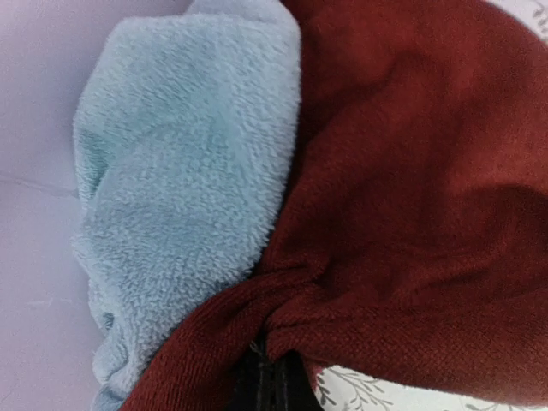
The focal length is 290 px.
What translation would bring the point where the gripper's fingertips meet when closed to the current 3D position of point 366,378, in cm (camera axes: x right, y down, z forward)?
(4.5, 3.2, 2.2)

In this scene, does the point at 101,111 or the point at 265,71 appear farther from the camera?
the point at 101,111

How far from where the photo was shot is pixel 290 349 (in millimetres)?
78

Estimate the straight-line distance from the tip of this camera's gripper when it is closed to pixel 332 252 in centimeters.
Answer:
4.1

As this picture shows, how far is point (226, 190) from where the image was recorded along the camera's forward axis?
3.80 inches

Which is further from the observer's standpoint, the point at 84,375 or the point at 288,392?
the point at 84,375

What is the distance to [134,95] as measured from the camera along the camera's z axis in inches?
4.22

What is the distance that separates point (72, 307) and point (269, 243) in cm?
16.1

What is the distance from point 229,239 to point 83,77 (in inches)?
5.54

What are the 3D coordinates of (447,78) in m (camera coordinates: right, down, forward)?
(0.070, -0.049, 0.095)

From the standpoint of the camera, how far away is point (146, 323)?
0.086 meters

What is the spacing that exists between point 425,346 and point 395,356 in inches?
0.40

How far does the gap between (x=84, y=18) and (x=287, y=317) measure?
0.193 metres

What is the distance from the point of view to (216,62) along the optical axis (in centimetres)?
9.1

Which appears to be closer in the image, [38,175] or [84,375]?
[38,175]

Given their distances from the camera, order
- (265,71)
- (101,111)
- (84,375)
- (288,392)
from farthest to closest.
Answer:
(84,375) → (101,111) → (265,71) → (288,392)

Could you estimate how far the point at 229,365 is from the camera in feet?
0.253

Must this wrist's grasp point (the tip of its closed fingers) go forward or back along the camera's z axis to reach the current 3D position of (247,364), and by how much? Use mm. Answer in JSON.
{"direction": "back", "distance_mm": 20}

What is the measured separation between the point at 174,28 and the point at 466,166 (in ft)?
0.390

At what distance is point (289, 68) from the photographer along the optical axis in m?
0.090

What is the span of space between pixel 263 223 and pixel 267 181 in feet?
0.045

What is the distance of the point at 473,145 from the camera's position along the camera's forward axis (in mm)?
91

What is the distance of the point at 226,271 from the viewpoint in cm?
9.2

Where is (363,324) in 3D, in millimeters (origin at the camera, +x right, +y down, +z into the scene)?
(27, 36, 78)

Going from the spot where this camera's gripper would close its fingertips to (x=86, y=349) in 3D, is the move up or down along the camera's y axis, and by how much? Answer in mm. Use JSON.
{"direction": "down", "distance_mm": 58}

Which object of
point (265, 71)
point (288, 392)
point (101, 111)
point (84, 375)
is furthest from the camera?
point (84, 375)

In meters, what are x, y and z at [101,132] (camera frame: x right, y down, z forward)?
(-0.084, -0.034, 0.125)
